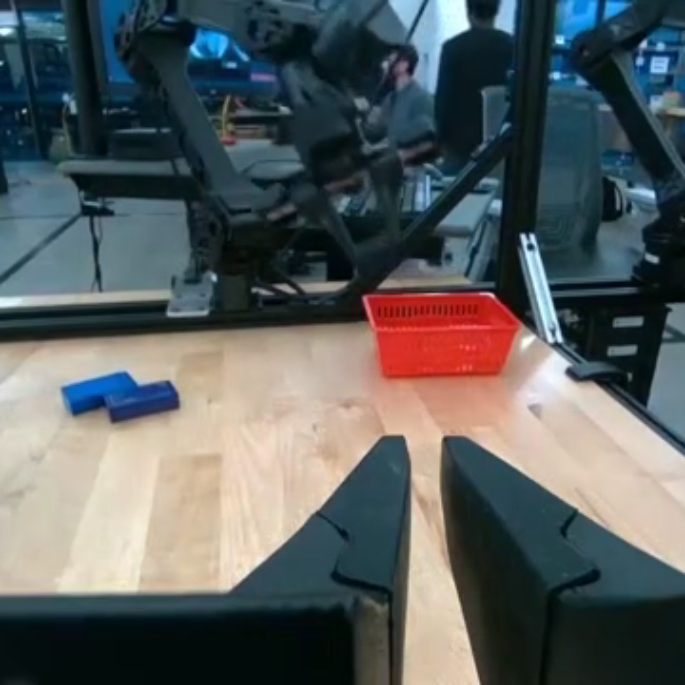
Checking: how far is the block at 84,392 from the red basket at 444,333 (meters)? ~0.340 m
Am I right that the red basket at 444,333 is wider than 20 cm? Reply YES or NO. NO
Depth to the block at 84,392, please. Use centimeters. ~55.3 cm
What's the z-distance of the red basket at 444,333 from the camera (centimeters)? ~60.8 cm
